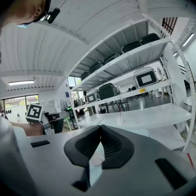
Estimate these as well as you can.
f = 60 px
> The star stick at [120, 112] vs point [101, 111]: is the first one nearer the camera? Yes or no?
yes
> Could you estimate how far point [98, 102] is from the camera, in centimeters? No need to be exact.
about 83 centimeters
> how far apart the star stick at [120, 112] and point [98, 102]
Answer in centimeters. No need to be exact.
about 65 centimeters
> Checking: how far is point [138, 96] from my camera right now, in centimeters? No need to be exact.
about 434 centimeters
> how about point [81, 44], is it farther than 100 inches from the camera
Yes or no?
no
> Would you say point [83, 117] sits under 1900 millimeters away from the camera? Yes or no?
no
